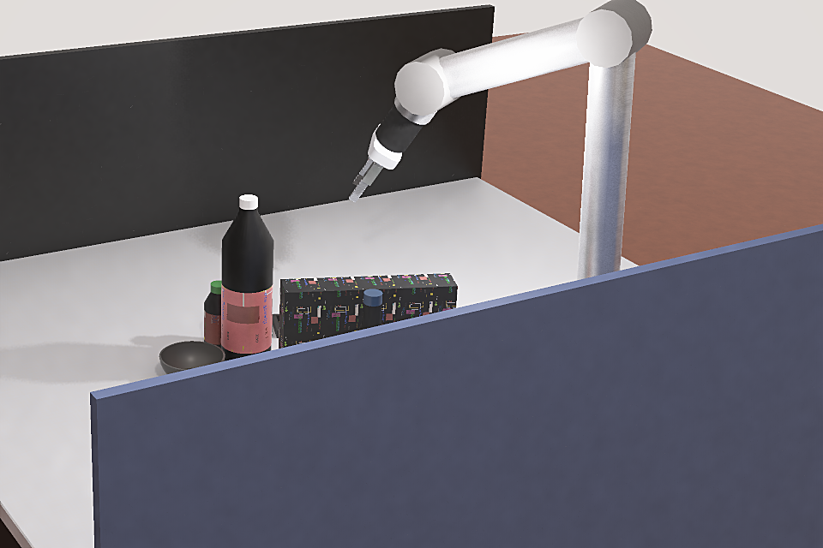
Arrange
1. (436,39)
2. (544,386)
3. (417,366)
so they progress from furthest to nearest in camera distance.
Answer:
(436,39) > (544,386) > (417,366)

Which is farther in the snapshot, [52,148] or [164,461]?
[52,148]

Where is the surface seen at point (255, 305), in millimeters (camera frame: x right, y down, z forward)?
(-265, 53, 2630)

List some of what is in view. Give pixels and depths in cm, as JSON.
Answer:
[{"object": "bowl", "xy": [189, 355], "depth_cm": 268.6}]

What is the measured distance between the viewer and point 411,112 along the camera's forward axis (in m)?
2.723

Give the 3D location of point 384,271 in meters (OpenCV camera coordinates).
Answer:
(-0.054, -0.004, 3.118)

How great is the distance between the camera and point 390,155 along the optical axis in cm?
279.4

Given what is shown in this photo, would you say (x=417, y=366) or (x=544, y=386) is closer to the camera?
(x=417, y=366)

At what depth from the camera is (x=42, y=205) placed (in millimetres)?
3060

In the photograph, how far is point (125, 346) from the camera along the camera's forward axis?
2.750m

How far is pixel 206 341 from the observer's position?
2752mm

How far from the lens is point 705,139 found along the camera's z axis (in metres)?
6.965

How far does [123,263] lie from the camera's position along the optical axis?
10.113ft

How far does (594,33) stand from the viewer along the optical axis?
252.7 cm

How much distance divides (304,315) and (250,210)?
0.653 feet

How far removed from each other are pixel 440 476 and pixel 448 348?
202 millimetres

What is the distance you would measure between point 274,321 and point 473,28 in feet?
3.262

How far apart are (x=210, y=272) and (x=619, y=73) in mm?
958
